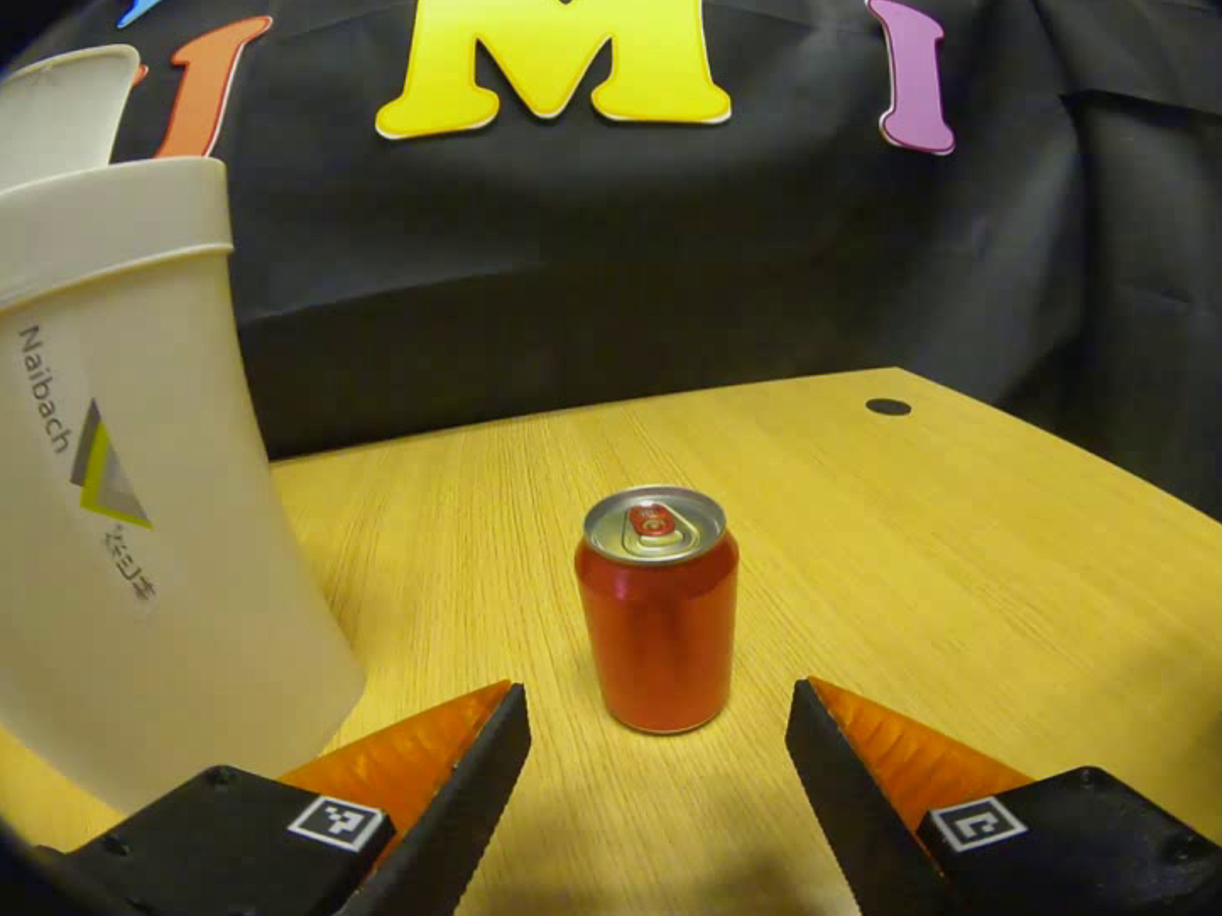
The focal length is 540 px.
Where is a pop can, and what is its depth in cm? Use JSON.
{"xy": [660, 609], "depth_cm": 17.2}
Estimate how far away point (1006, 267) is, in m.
0.613
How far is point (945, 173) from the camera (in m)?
0.525
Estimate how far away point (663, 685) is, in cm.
19.2
